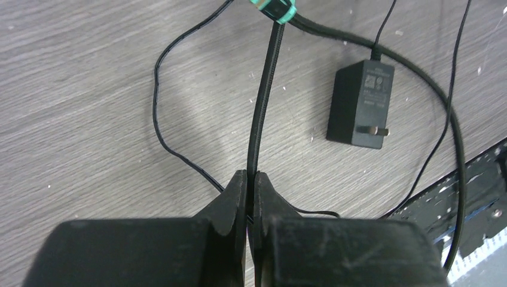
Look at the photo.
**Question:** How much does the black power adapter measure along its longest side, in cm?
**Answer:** It measures roughly 7.2 cm.

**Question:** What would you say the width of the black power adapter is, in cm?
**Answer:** 5.0 cm wide.

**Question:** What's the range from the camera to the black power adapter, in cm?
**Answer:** That's 21.4 cm.

